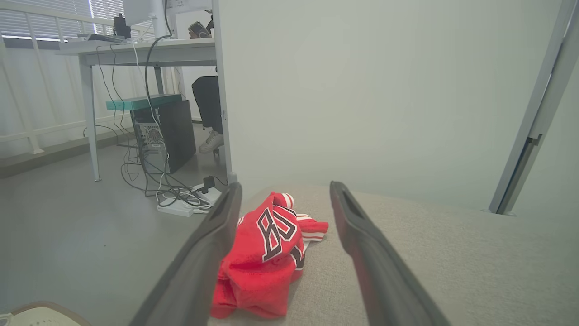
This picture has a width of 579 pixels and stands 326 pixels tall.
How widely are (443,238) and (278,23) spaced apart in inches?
29.20

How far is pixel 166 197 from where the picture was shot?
4.007 ft

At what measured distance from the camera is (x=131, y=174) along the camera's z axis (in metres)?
1.579

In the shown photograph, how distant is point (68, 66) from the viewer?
194.8 cm

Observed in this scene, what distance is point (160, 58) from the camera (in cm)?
101.3

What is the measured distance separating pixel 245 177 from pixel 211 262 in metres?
0.921

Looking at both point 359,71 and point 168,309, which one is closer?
point 168,309

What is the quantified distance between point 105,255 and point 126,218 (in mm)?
273

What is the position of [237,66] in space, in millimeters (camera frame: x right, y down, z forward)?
(-189, -386, 800)

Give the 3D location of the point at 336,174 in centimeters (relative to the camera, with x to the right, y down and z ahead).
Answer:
(17.6, 0.6, 83.6)

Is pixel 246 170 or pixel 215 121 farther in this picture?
pixel 215 121

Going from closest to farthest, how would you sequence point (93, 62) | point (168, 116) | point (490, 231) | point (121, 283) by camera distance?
point (490, 231) < point (121, 283) < point (93, 62) < point (168, 116)

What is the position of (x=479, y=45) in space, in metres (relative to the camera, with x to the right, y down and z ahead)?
(0.512, -0.344, 0.573)

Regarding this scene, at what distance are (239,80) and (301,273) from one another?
73.4 cm

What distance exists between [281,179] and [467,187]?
2.136 ft

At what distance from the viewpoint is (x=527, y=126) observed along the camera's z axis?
60.5 centimetres

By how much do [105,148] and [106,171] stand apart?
0.726 m

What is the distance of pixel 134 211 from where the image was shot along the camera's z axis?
1.138m

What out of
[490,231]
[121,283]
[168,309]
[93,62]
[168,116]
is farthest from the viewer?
[168,116]

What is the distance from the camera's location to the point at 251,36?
0.747 meters

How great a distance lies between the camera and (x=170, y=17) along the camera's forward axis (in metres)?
1.097

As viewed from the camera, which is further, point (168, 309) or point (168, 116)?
point (168, 116)

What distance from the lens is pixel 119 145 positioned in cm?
225.9
